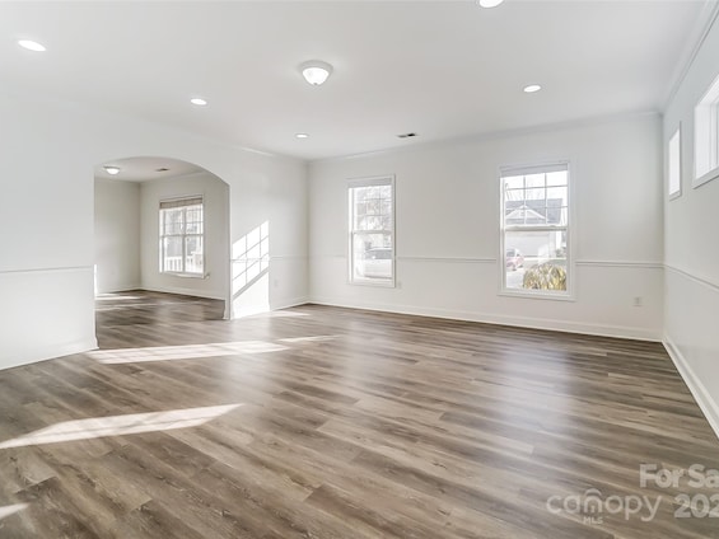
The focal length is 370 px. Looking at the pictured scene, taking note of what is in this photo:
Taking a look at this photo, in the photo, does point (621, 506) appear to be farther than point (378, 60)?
No

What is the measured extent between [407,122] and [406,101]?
0.74 metres

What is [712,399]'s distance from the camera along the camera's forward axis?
237 centimetres

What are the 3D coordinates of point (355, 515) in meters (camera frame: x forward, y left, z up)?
(1.57, 0.02, -1.03)

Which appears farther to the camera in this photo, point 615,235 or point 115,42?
point 615,235

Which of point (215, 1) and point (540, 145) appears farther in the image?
point (540, 145)

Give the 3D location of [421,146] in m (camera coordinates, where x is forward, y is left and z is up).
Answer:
(5.73, -0.96, 1.88)

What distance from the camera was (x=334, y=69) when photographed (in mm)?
3192

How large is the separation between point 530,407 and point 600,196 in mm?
3211

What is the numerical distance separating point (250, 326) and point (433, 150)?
372cm

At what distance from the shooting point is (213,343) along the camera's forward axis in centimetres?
429

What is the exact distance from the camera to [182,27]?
2.59m

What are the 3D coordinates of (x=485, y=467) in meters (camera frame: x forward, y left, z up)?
(1.89, -0.64, -1.00)

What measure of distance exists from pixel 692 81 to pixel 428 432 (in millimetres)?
3333

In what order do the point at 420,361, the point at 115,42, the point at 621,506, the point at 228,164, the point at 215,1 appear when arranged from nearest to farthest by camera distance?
1. the point at 621,506
2. the point at 215,1
3. the point at 115,42
4. the point at 420,361
5. the point at 228,164

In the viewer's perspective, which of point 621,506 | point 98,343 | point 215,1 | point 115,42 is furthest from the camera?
point 98,343

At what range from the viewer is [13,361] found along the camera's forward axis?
3.53m

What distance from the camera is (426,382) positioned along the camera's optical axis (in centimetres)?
306

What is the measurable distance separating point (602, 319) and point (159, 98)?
18.4 ft

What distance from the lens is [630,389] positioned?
2.86 m

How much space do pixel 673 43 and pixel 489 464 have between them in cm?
333

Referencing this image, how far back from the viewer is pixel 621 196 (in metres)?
4.40

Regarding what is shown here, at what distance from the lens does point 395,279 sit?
6196 millimetres
